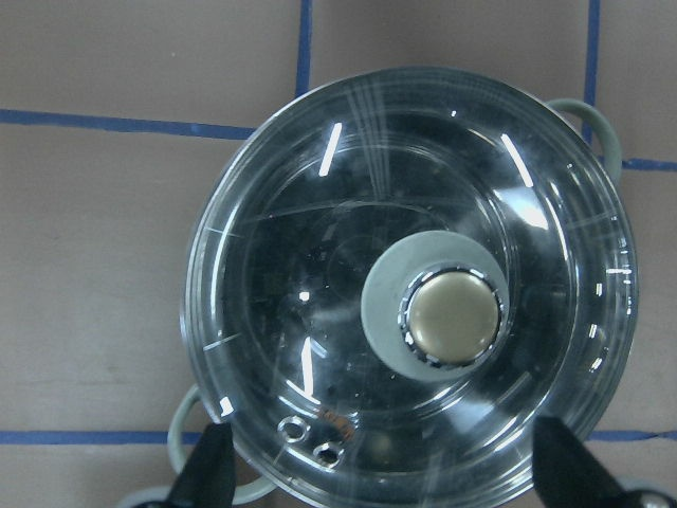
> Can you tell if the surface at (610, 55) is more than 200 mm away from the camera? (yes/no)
Yes
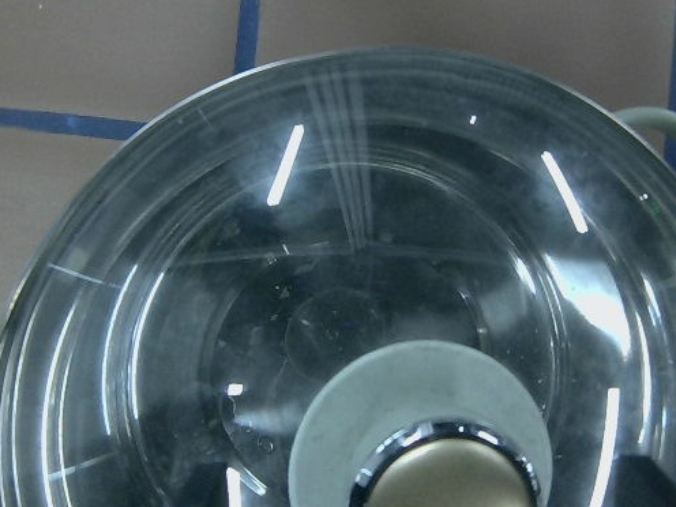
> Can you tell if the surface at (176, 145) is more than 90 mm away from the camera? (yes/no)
Yes
